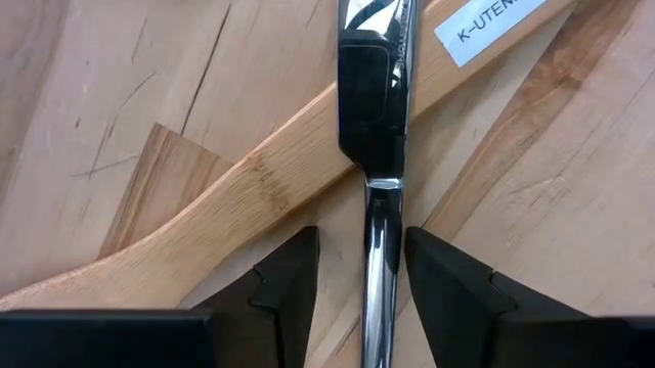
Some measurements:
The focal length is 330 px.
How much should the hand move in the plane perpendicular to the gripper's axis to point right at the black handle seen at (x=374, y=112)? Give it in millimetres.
2 mm to the right and 44 mm up
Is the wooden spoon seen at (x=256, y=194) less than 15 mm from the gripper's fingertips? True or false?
false
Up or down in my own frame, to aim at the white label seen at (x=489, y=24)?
up
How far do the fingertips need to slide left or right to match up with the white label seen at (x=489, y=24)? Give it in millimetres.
31 mm to the right
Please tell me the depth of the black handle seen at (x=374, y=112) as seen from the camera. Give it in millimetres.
around 88 mm
